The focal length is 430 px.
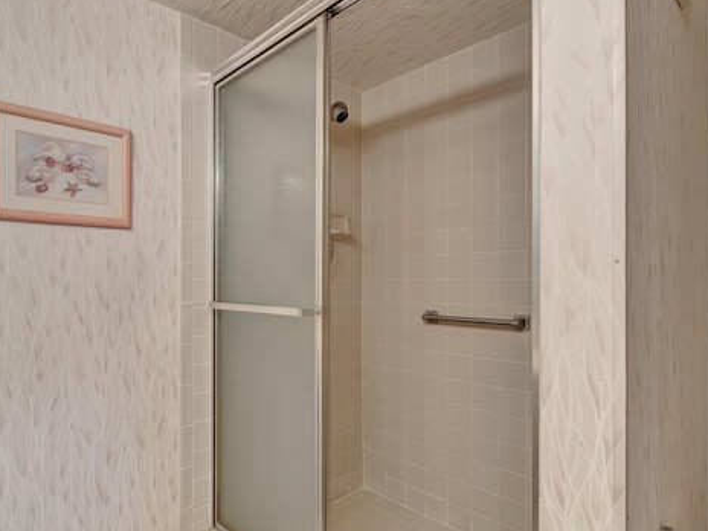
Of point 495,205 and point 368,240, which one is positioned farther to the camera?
point 368,240

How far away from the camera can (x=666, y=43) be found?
1191mm

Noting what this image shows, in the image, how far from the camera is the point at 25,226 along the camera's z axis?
1.35 m

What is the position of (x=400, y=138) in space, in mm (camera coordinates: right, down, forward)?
(247, -711, 2507)

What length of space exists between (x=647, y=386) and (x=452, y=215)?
4.50ft

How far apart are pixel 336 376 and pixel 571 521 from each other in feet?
5.36

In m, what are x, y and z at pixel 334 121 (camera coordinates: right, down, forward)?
(-0.11, -0.77, 2.34)

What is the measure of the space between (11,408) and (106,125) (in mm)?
1057

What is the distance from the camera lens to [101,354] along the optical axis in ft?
4.94

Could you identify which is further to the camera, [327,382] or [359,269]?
[359,269]

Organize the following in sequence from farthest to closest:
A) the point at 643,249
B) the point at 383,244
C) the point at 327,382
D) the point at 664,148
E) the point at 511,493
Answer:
1. the point at 383,244
2. the point at 511,493
3. the point at 327,382
4. the point at 664,148
5. the point at 643,249

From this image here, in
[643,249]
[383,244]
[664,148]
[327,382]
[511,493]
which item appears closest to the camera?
[643,249]

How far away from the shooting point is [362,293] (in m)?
2.63

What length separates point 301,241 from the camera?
59.0 inches

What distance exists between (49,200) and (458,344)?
6.21 ft

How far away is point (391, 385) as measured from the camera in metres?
2.47

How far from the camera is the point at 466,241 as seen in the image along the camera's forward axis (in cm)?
222

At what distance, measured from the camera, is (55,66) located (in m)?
1.44

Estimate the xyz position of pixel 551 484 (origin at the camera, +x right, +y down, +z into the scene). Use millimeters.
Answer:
(410, 463, 947)

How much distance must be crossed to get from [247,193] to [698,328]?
5.39 feet

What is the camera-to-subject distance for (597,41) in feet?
3.03

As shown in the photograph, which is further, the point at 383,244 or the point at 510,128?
the point at 383,244

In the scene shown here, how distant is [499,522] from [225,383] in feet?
4.66
